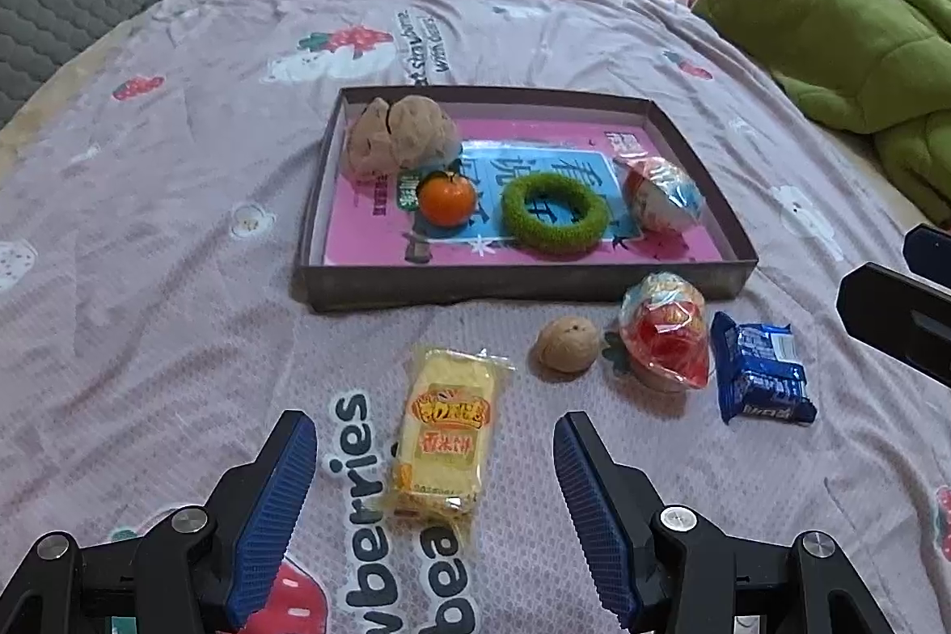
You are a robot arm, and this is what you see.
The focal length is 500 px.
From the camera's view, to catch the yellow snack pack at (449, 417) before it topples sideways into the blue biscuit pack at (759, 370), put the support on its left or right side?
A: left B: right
B
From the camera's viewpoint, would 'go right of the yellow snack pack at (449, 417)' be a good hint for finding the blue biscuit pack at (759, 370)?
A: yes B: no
A
